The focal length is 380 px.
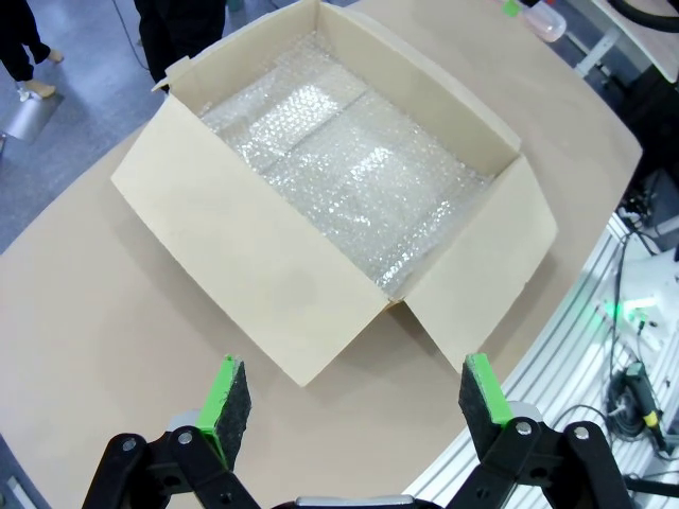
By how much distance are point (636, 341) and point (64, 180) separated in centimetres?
203.0

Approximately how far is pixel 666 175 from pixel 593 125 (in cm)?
194.1

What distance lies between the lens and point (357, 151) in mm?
497

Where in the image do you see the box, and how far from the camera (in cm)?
(265, 265), 37.6 cm

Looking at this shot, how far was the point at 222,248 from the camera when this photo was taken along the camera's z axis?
382 mm

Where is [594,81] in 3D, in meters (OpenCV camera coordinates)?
(1.623, -1.138, 1.874)

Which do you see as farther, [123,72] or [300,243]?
[123,72]

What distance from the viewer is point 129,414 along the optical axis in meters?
0.38

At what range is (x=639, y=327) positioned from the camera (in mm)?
633

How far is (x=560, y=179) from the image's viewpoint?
0.56 m

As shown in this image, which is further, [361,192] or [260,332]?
[361,192]

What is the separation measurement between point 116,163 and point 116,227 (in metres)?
0.10

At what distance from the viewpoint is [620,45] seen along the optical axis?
2.22 m

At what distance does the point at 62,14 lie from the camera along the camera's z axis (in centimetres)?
159.8

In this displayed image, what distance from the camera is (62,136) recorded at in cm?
139.7

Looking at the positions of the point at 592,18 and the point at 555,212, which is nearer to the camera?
the point at 555,212

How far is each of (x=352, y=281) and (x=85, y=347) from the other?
33.8cm

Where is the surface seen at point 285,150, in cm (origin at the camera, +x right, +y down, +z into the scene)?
(-6.8, -14.1, 47.7)
